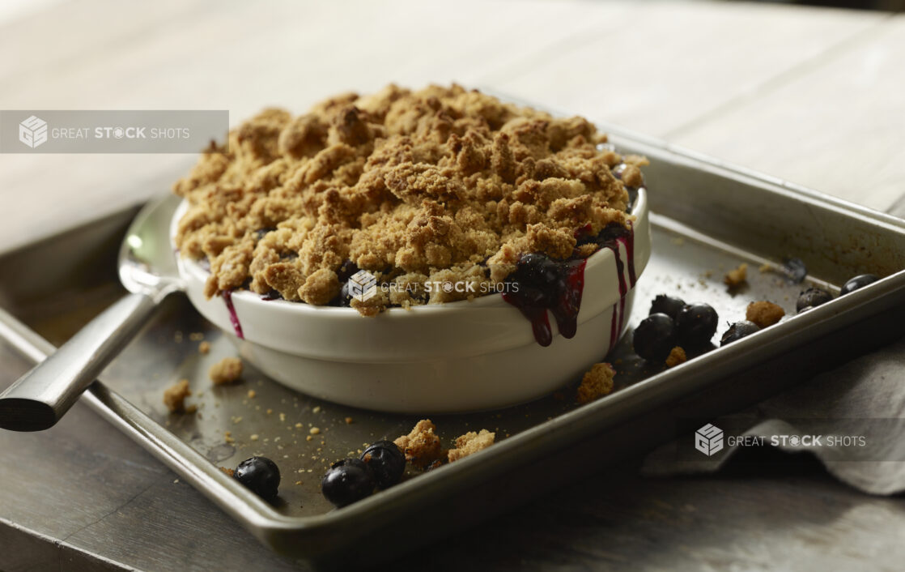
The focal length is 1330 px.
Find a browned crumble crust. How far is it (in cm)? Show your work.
Location: (395, 194)
Edge pixels: (181, 219), (644, 161)
Size in the image = √((644 - 181)² + (219 - 161)²) = 467 px
Actual size ≈ 18.4 cm
Depth = focal length · actual size / size in the image = 1330 · 18.4 / 467 = 52.4 cm
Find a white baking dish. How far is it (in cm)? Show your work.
Location: (427, 341)
Edge pixels: (242, 352), (622, 330)
Size in the image = √((622 - 242)² + (352 - 330)²) = 381 px
Actual size ≈ 14.2 cm
Depth = focal length · actual size / size in the image = 1330 · 14.2 / 381 = 49.6 cm
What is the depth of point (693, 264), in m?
0.589
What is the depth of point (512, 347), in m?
0.486
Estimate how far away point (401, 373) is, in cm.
49.7
